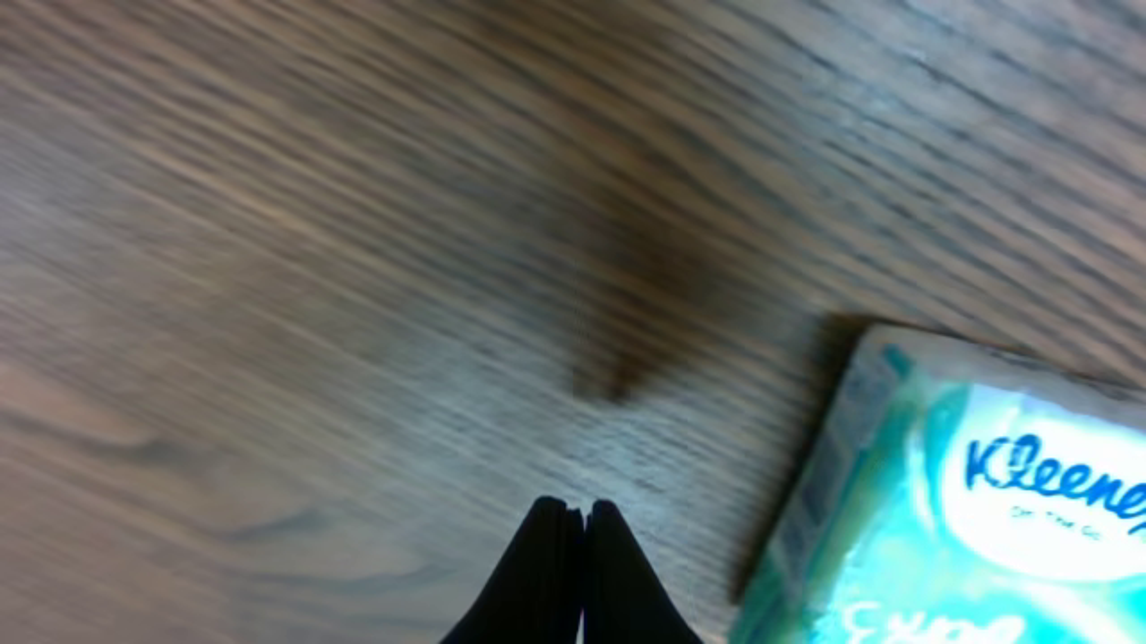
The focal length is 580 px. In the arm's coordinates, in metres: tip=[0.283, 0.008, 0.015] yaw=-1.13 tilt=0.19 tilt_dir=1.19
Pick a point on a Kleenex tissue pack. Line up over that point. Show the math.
Kleenex tissue pack: pixel (960, 535)
Where the gripper would land: (586, 450)
Offset right in the image ≈ 0.059 m
Offset up in the image ≈ 0.006 m, ignoring height (the point only appears below the landing spot because of the viewpoint)
Image right, in the arm's axes = (cos(yaw), sin(yaw)) = (cos(-1.13), sin(-1.13)) = (0.427, -0.904)
Image up, in the arm's axes = (-sin(yaw), cos(yaw)) = (0.904, 0.427)
Move = offset right × image right + offset up × image up = 0.059 × (0.427, -0.904) + 0.006 × (0.904, 0.427) = (0.031, -0.051) m
Goal = tip + move = (0.283, 0.008) + (0.031, -0.051) = (0.314, -0.043) m
Distance to move = √(0.031² + (-0.051)²) = 0.060 m
Lined up before moving (within 0.02 m)? 0.060 ≥ 0.02, so no
